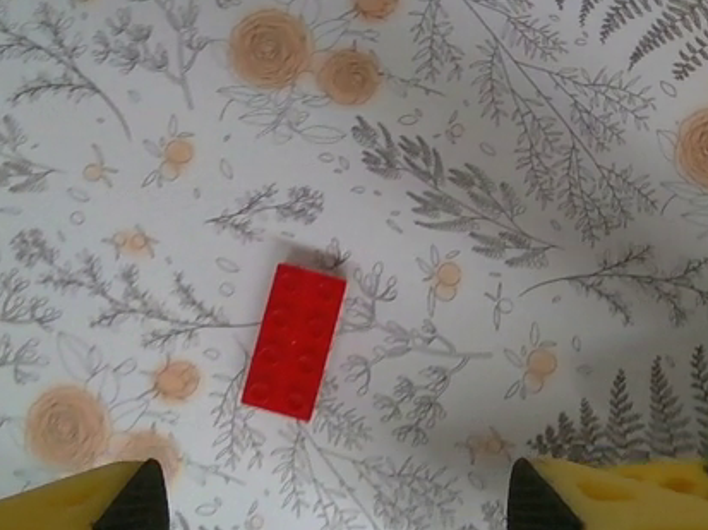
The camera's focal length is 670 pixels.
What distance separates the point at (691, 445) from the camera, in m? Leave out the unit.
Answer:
0.308
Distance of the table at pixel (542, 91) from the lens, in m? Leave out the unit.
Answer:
0.316
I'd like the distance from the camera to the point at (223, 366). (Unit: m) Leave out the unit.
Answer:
0.308
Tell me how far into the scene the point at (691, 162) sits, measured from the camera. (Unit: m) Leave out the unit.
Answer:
0.315
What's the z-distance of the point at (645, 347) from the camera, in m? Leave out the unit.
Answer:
0.310
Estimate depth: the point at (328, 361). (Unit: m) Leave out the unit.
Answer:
0.309
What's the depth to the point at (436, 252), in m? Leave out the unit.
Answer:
0.312
